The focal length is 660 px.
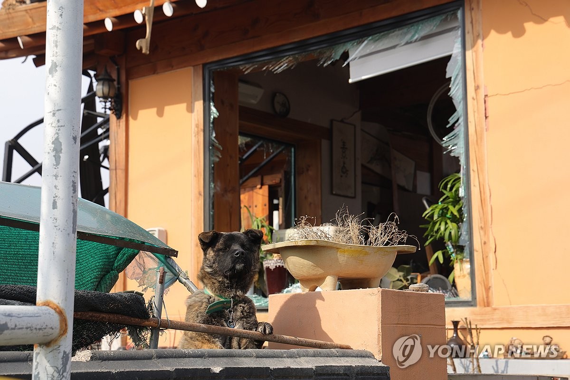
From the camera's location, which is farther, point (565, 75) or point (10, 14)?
point (10, 14)

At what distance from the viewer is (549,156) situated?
4301 mm

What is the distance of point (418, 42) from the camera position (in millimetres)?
5117

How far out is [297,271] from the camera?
3.21 metres

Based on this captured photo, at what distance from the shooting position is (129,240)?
2.48 m

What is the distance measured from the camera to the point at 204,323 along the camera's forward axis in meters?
2.97

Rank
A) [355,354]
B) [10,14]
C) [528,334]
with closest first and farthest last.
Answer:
[355,354]
[528,334]
[10,14]

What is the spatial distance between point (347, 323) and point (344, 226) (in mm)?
657

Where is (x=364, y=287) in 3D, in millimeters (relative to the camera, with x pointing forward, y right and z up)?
(3225, 385, -476)

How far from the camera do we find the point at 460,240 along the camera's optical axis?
186 inches

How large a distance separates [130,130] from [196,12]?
5.21 feet

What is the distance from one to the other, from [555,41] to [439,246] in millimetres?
3641

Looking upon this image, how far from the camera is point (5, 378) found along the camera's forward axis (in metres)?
1.30

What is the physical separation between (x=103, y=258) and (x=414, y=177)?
22.6 ft

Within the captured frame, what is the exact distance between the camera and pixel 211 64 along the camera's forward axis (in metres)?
6.21

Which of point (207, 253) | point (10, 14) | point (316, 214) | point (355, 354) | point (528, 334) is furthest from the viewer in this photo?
point (316, 214)

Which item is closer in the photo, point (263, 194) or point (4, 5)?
point (4, 5)

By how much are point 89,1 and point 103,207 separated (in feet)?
11.4

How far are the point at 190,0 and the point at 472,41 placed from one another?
2.22 m

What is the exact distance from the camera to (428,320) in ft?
10.2

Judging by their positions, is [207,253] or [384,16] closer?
[207,253]

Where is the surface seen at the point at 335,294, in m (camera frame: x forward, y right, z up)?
(3.03, 0.23, -0.48)

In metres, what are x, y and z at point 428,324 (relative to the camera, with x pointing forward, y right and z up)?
(3.10, 0.67, -0.63)
